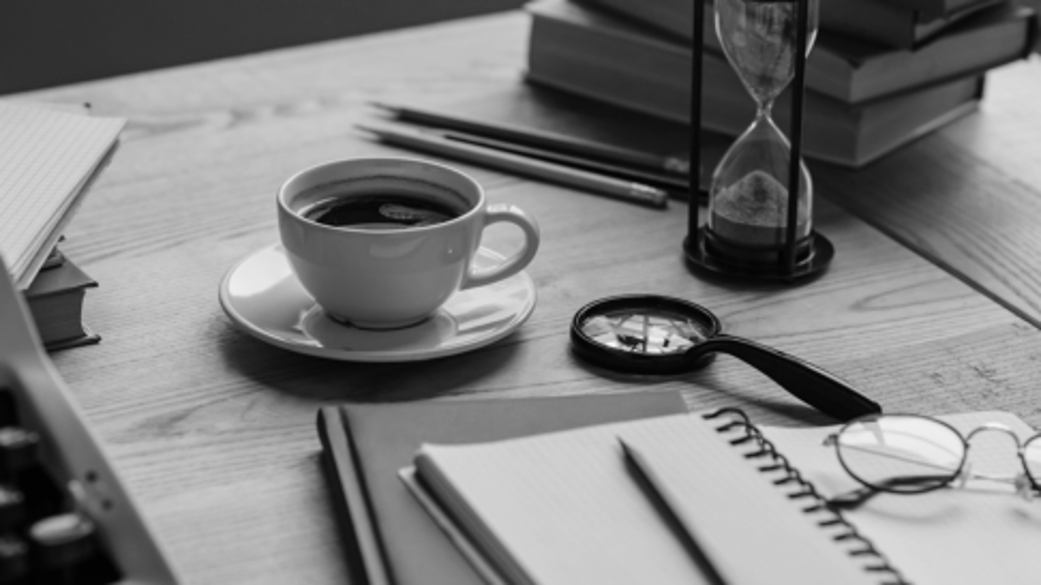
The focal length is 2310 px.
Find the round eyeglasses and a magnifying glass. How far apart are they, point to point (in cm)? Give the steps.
Round eyeglasses: at (1039, 459), depth ≈ 90.6 cm
Magnifying glass: at (695, 348), depth ≈ 99.7 cm
Difference in the image plane ≈ 13.3 cm
Depth difference = 99.7 - 90.6 = 9.1 cm
Total distance = sqrt(difference in the image plane^2 + depth difference^2) = sqrt(13.3^2 + 9.1^2) = 16.1 cm
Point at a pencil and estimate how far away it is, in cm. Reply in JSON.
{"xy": [542, 140], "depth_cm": 121.4}
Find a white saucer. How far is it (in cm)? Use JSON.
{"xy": [324, 337], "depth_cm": 100.6}
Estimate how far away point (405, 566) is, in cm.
84.8
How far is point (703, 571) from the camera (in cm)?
83.2
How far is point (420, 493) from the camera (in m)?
0.884
